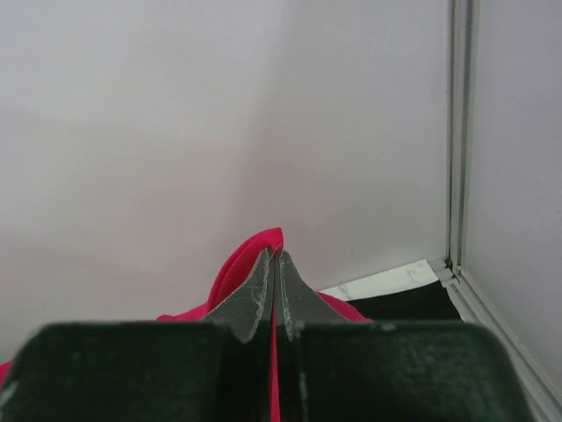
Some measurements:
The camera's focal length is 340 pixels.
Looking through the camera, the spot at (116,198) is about 0.581 m away.
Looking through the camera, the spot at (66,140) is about 0.513 m away.
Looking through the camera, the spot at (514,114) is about 0.449 m away.
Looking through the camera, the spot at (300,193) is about 0.622 m away.
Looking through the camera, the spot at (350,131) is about 0.562 m away.
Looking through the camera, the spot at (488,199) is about 0.569 m away.
